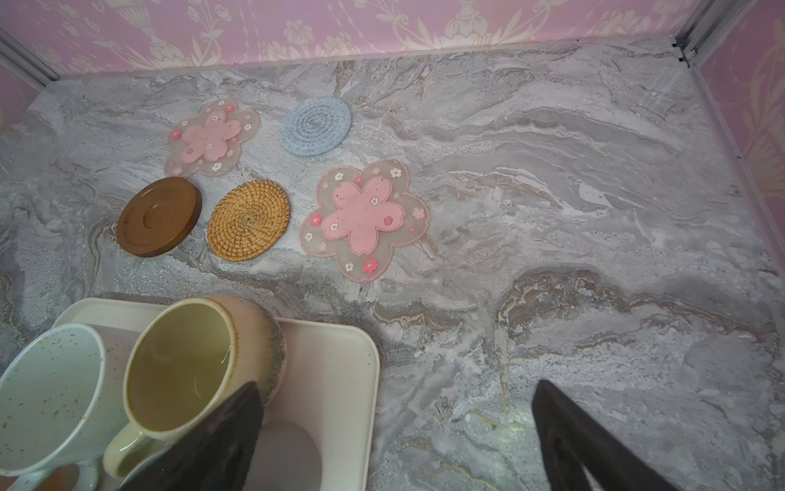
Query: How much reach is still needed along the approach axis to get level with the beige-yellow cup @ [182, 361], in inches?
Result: 4.1 inches.
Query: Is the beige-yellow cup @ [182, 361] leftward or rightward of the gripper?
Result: Left.
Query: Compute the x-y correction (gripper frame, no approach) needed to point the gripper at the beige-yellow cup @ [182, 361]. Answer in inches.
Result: Left by 6.9 inches and down by 4.0 inches.
